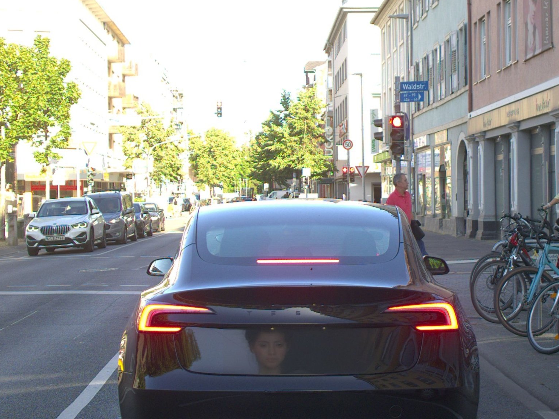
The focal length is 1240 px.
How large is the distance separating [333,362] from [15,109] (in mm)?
40397

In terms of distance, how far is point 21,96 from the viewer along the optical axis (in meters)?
43.9

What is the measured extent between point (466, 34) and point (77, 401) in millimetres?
34787

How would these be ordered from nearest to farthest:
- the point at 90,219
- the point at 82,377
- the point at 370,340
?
the point at 370,340 → the point at 82,377 → the point at 90,219

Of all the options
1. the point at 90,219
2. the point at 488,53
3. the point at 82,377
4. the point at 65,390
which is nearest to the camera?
the point at 65,390

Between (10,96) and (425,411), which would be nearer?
(425,411)

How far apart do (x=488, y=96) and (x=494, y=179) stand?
282 centimetres

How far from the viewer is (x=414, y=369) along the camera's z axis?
222 inches

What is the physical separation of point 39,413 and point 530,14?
25.4 m

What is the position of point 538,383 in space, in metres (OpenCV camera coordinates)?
(2.03, 1.36, 9.72)

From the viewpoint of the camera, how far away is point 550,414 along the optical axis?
848cm

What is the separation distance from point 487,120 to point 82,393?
98.1ft

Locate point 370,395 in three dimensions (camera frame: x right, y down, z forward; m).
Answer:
(0.41, 0.84, 5.67)

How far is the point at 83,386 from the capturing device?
32.1ft

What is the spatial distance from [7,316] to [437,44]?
3630 centimetres

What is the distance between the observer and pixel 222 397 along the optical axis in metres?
5.72

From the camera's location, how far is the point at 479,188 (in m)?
39.4

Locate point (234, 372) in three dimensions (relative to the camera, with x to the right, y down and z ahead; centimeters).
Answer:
(-21, 75, 574)

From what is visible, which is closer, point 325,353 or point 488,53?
point 325,353

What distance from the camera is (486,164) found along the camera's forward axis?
128 feet

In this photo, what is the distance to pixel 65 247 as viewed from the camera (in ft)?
114

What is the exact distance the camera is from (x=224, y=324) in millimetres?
5798

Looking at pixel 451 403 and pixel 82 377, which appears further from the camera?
pixel 82 377
